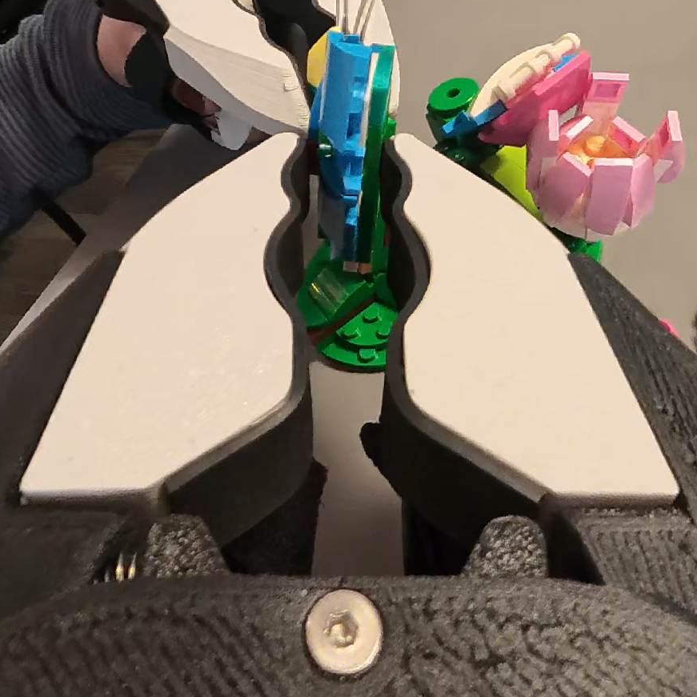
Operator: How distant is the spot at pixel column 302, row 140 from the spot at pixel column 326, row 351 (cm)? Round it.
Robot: 10
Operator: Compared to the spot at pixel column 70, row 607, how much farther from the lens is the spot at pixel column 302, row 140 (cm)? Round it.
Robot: 6
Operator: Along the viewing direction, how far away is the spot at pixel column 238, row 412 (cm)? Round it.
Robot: 8
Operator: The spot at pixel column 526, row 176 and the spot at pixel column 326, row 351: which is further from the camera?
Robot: spot at pixel column 326, row 351
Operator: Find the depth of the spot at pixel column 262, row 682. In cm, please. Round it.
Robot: 5
